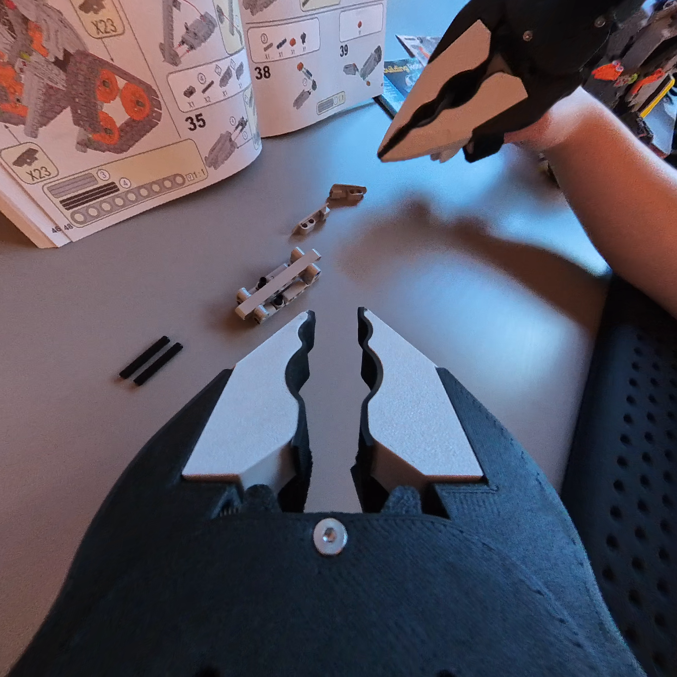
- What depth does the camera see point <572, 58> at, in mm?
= 186
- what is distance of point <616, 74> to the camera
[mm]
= 296
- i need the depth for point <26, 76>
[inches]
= 5
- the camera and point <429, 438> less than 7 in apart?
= Yes.
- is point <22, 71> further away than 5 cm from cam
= Yes.
